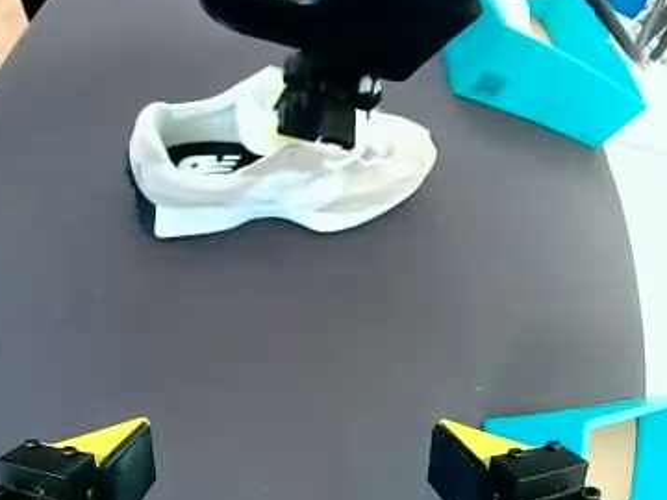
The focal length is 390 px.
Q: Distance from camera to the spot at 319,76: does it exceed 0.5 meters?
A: no
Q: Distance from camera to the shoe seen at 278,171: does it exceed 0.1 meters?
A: yes
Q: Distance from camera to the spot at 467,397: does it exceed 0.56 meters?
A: no
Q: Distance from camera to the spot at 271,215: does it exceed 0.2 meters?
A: yes
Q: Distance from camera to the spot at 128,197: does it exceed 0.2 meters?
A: yes
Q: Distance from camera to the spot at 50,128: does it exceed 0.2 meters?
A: yes
